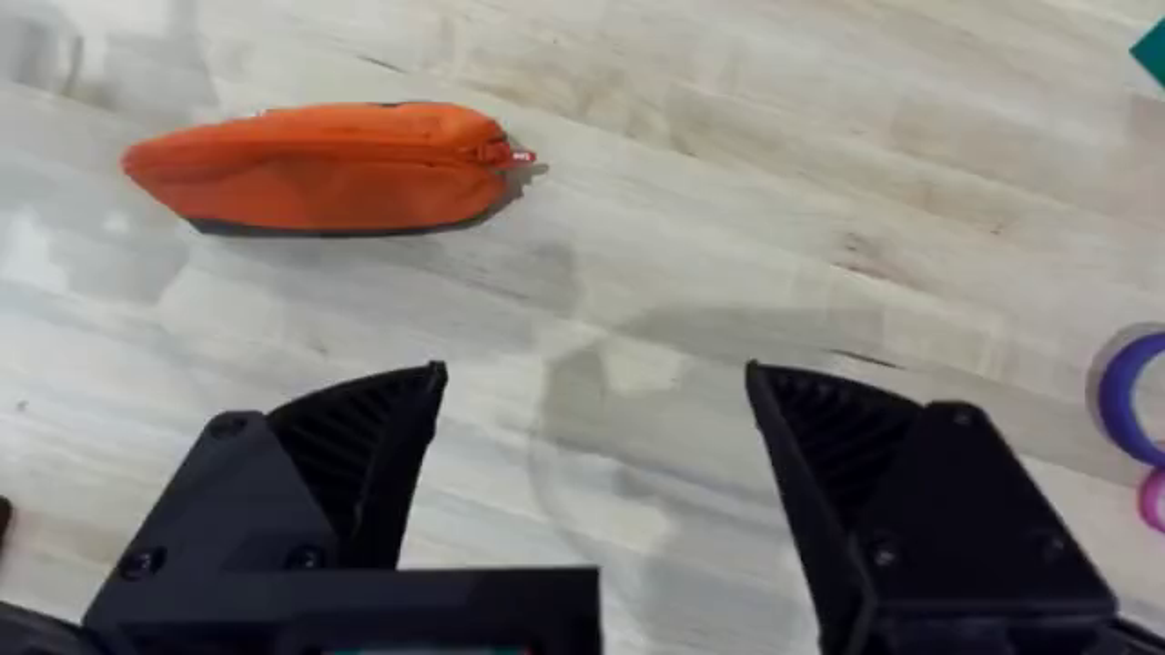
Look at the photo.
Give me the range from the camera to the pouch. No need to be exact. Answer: Around 401 mm
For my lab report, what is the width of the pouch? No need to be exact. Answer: Around 84 mm
